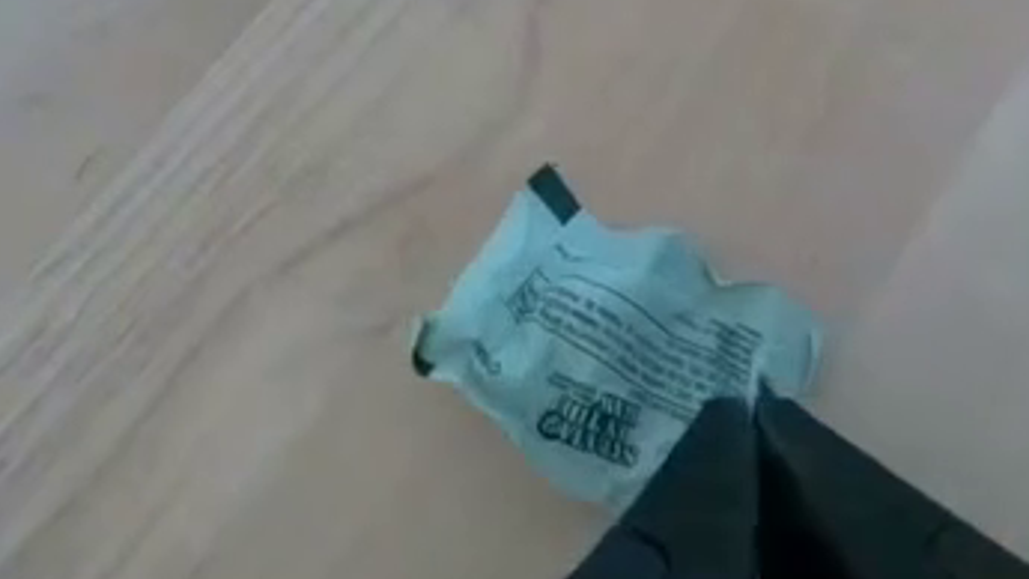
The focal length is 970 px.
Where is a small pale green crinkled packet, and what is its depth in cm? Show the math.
Location: (589, 335)
Endpoints: (534, 465), (693, 249)
Size in pixels = sqrt((693 - 534)**2 + (465 - 249)**2) = 268 px
Actual size ~ 3.1 cm
Depth = focal length * actual size / size in pixels = 970 * 3.1 / 268 = 11.2 cm
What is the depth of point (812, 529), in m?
0.077
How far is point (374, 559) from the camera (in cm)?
11.2
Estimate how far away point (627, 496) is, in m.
0.109
